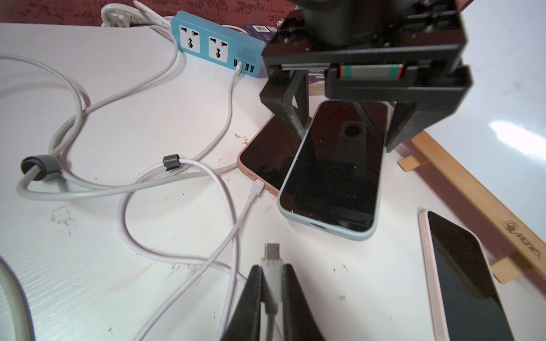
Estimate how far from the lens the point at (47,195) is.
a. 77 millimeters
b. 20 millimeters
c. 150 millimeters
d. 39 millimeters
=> c
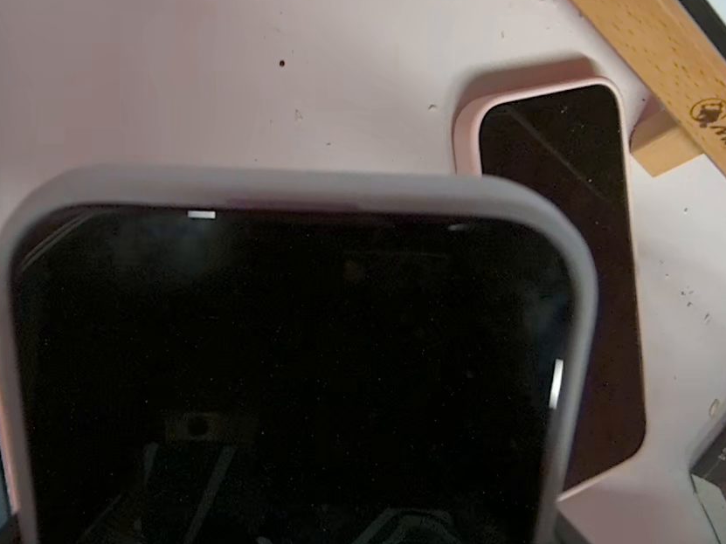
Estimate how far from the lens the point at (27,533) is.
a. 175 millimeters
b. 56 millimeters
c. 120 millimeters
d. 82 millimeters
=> d
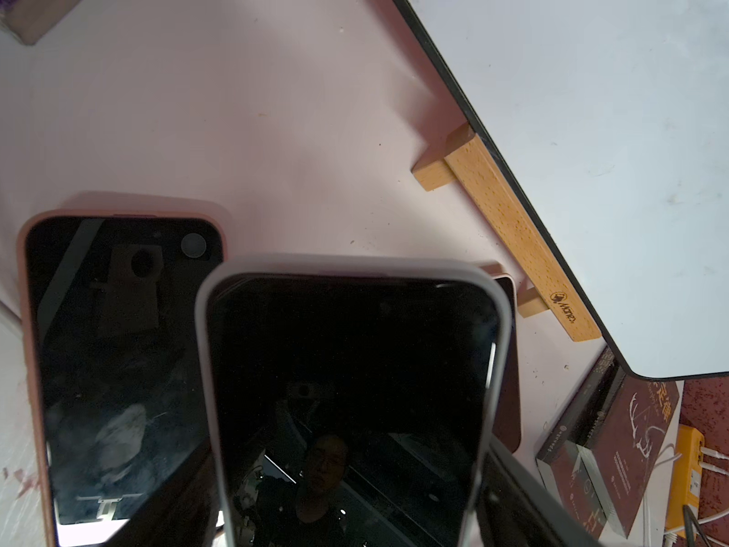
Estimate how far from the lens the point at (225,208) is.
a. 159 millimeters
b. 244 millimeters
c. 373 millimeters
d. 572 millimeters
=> a
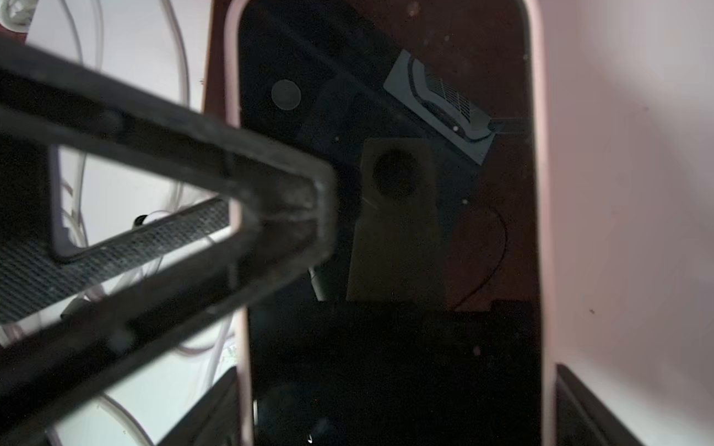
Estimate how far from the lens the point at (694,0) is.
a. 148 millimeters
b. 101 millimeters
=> b
